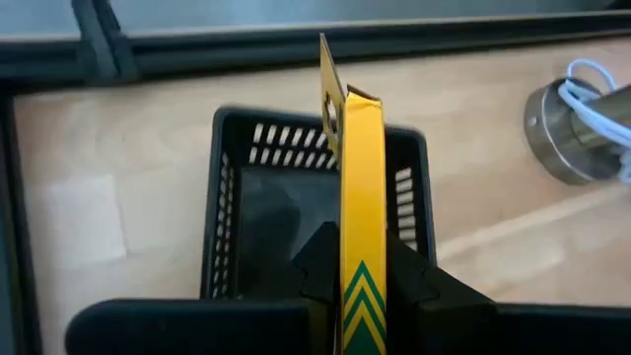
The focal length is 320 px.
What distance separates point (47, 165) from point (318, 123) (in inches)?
5.79

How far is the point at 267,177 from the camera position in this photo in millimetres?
201

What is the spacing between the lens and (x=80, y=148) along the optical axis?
0.577 ft

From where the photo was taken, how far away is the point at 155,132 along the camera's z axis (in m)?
0.190

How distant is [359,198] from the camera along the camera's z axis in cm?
7.3

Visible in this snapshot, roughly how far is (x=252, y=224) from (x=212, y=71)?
0.103 m

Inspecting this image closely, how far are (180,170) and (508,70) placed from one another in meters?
0.295

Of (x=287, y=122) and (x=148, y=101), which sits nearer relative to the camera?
(x=287, y=122)

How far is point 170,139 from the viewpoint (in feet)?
0.629

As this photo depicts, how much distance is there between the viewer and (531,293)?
0.241 metres

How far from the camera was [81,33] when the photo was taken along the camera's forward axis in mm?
165

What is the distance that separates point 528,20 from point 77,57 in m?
0.362

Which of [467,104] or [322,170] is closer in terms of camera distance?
[322,170]

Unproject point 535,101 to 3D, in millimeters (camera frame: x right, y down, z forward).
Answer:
(195, -71, 283)

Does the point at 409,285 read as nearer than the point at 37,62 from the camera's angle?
Yes

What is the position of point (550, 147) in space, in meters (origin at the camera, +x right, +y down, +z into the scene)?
(0.196, -0.028, 0.267)

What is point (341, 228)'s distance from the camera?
72 millimetres

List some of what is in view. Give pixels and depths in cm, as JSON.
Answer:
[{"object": "black basket", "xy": [255, 213], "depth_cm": 19.3}]
